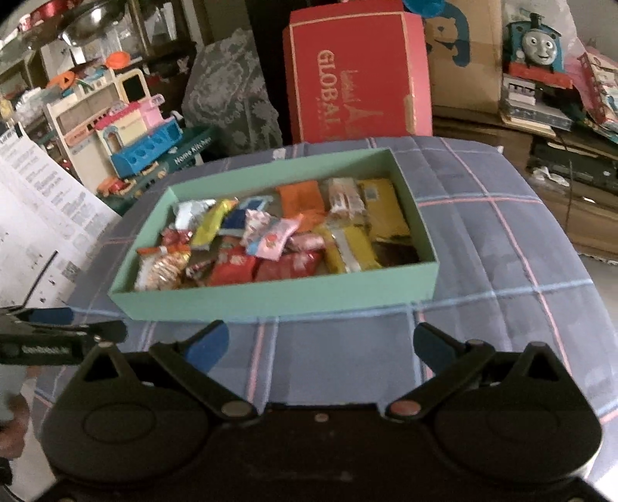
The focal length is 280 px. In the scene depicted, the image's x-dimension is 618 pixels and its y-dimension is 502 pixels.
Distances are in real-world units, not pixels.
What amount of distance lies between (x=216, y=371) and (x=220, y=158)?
110.1 centimetres

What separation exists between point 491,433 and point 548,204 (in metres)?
0.891

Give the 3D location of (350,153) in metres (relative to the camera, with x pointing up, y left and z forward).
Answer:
(0.151, -0.046, 0.411)

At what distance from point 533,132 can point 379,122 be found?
0.405 meters

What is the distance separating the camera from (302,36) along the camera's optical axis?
0.534m

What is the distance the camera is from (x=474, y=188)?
39.4 centimetres

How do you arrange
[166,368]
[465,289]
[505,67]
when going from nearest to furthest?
[166,368] < [465,289] < [505,67]

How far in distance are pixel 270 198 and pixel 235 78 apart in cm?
79.3

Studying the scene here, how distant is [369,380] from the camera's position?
0.770 ft

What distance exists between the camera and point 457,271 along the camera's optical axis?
0.296 metres

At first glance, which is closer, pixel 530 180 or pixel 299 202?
pixel 299 202

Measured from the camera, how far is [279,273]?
0.296m

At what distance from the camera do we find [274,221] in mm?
377

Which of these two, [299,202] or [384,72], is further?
[384,72]

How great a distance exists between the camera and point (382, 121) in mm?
591

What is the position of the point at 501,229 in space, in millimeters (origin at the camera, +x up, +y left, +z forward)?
(32, -242, 328)

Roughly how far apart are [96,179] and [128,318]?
77.9 cm

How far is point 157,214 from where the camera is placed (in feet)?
1.328

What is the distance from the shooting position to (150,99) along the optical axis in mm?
806

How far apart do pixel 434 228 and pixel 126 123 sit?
1011 millimetres

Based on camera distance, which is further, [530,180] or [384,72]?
[530,180]

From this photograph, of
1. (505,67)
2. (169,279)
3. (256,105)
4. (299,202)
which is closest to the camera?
(169,279)

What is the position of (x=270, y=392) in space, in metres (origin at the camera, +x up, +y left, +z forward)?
(-0.128, 0.046, 0.240)
